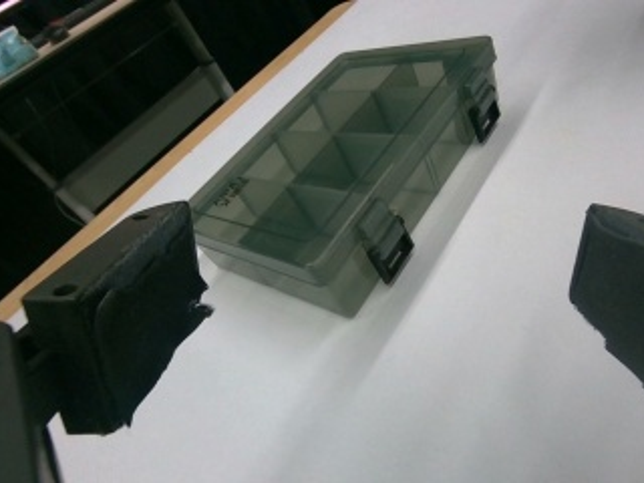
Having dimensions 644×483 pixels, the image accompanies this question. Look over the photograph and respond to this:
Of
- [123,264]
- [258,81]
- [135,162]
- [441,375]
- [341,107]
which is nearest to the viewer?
[123,264]

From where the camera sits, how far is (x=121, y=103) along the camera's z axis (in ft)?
6.056

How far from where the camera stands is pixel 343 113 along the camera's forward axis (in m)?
0.327

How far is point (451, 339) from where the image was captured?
191 millimetres

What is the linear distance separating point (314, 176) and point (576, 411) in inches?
7.29

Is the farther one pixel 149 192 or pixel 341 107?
pixel 149 192

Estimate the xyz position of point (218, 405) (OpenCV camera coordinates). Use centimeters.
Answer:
(-5.2, 8.3, 22.4)

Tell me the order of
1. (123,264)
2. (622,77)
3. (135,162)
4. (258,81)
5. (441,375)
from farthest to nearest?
(135,162)
(258,81)
(622,77)
(441,375)
(123,264)

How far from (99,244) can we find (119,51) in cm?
198.4

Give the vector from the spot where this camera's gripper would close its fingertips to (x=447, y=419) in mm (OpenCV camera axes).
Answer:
(37, 74, 61)

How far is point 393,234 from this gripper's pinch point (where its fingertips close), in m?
0.111

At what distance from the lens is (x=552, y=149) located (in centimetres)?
24.3

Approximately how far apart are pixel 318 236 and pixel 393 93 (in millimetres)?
135

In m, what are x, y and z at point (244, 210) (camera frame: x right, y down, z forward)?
(-0.044, -0.018, 0.256)

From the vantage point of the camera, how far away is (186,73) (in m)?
1.871

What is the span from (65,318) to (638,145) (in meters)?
0.262

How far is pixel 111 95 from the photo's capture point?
1.813m

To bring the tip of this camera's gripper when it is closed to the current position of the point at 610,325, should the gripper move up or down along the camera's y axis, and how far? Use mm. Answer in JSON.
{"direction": "down", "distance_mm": 21}

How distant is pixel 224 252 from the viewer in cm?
25.5

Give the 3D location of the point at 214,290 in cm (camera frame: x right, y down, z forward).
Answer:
(-7.0, 3.2, 29.2)

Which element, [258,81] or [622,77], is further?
[258,81]

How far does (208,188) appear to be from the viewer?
0.962ft

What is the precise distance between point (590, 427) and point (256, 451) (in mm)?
136

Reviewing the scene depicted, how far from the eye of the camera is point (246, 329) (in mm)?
254

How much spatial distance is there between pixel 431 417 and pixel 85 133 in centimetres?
194.9

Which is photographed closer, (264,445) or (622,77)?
(264,445)

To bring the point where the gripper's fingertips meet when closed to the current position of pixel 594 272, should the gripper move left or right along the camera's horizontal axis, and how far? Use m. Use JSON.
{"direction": "right", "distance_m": 0.042}
